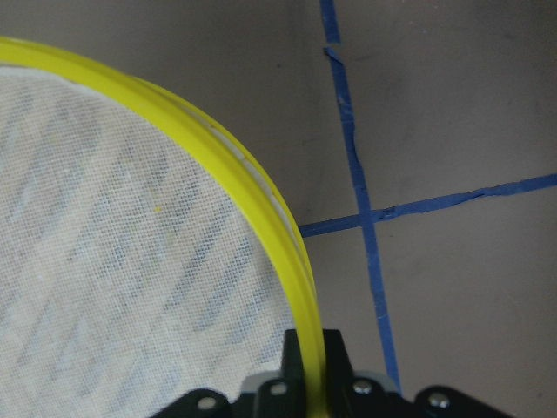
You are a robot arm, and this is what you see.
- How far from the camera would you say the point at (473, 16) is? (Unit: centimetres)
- 29.4 centimetres
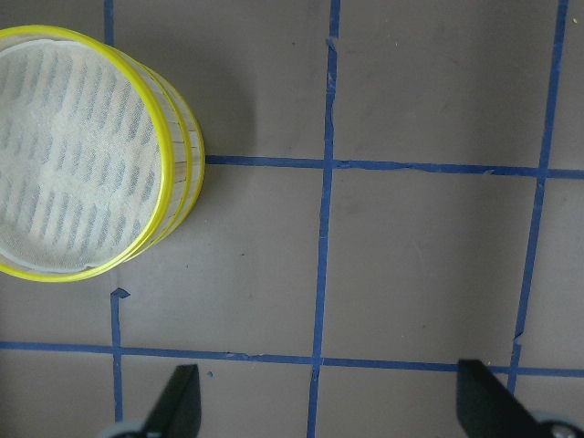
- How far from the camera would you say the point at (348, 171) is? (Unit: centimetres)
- 46.9 centimetres
